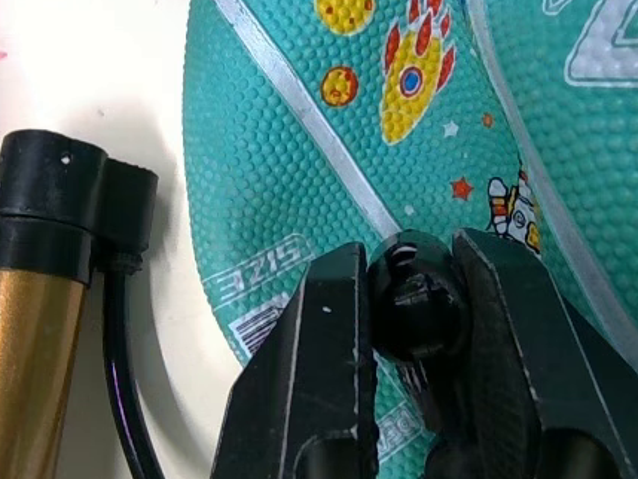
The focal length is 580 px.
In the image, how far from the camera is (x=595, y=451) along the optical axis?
0.191 feet

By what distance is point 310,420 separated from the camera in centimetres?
6.3

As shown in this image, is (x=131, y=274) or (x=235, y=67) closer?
(x=235, y=67)

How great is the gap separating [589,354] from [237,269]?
7.4 cm

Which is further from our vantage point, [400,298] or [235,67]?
[235,67]

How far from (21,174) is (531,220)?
0.133 meters

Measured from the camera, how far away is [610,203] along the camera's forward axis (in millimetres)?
78

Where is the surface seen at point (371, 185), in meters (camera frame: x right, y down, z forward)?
(0.011, -0.012, 0.124)

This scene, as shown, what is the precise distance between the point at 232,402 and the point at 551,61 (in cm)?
6.5

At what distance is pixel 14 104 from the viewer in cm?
20.9

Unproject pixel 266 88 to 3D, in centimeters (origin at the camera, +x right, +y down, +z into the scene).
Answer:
(-1.1, -3.1, 12.0)

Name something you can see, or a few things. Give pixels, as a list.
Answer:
- needle [414, 299]

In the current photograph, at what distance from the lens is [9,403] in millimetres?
156

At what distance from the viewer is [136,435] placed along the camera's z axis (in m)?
0.167

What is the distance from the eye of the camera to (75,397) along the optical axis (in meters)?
0.179

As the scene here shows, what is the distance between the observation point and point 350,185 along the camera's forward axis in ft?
0.408

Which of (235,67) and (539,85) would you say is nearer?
(539,85)

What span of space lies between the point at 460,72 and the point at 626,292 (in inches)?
2.38
